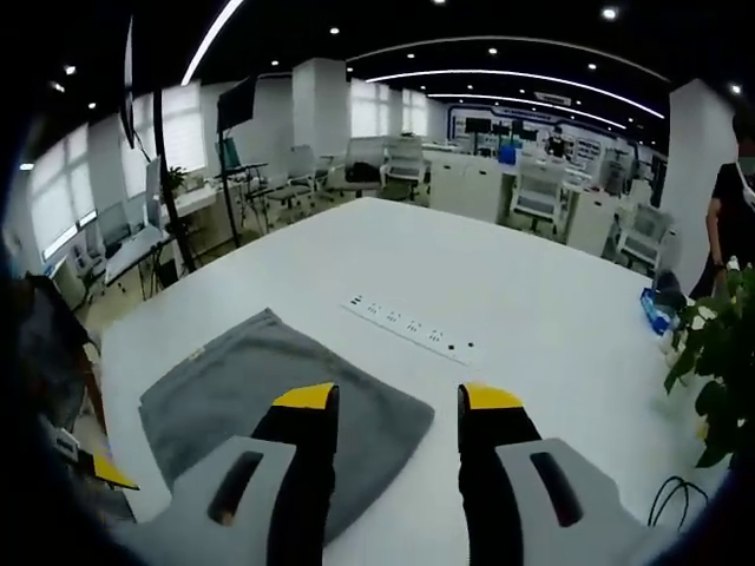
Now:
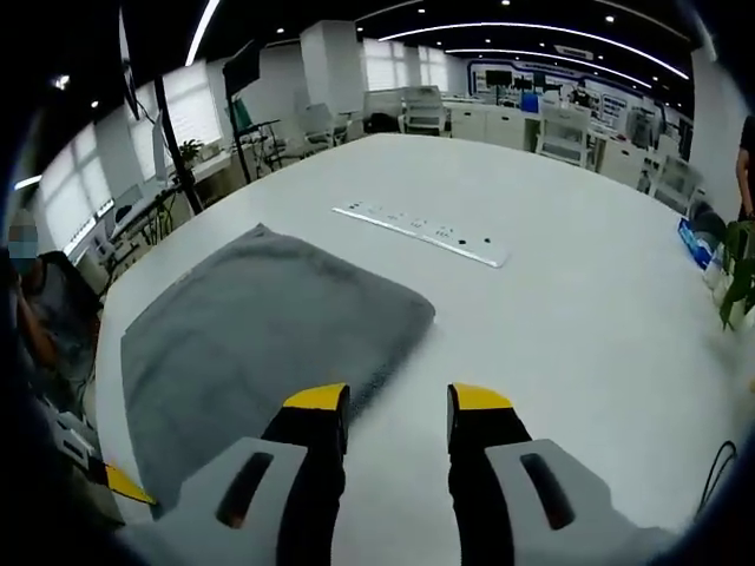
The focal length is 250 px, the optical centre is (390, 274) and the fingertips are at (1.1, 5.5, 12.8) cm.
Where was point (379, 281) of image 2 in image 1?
[394, 391]
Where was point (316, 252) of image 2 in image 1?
[334, 357]
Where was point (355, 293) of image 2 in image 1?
[374, 403]
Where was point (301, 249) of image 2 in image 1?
[318, 351]
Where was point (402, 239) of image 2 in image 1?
[402, 344]
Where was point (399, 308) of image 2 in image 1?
[413, 422]
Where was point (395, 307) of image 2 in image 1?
[410, 421]
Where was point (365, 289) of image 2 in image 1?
[383, 401]
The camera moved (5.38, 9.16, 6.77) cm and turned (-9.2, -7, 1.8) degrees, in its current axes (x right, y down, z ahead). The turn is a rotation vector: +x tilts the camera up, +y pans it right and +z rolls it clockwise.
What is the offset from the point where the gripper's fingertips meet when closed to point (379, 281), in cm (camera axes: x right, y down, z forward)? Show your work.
Same point in image 1: (394, 391)
Lens distortion: too large to triangulate
Depth by eye ≈ 23.8 cm
Right of the camera = (x - centre x) · depth / focal length = (379 - 390) · 23.8 / 250 = -1.0 cm
Down from the camera = (y - centre y) · depth / focal length = (281 - 274) · 23.8 / 250 = 0.7 cm
From the fingertips = (right, down, depth) - fingertips = (-1.0, 0.7, 23.8) - (1.1, 5.5, 12.8) = (-2.1, -4.8, 11.0) cm
Would closing now pinch that exact spot? no
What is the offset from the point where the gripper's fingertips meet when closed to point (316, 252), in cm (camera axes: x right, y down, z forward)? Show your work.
Same point in image 1: (334, 357)
Lens distortion: too large to triangulate
Depth by eye ≈ 29.6 cm
Right of the camera ≈ -9.1 cm
Down from the camera ≈ -2.6 cm
From the fingertips = (right, down, depth) - fingertips = (-9.1, -2.6, 29.6) - (1.1, 5.5, 12.8) = (-10.2, -8.1, 16.8) cm
Would closing now pinch that exact spot? no
